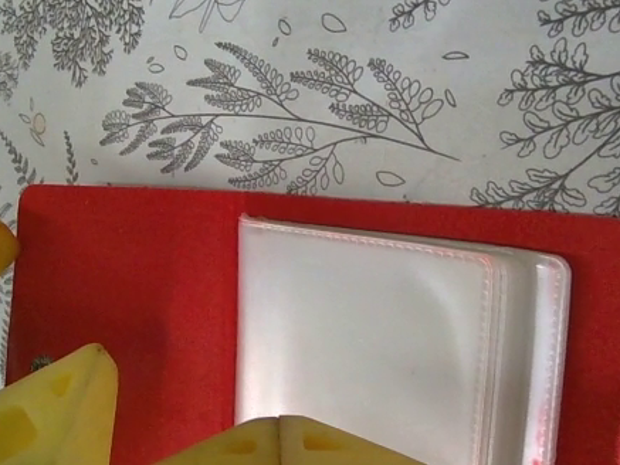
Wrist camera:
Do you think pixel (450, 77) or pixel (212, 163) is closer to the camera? Pixel (450, 77)
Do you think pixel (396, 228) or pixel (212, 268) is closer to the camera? Pixel (396, 228)
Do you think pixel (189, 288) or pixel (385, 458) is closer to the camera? Pixel (385, 458)
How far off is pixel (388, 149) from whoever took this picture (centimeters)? 11.9 cm
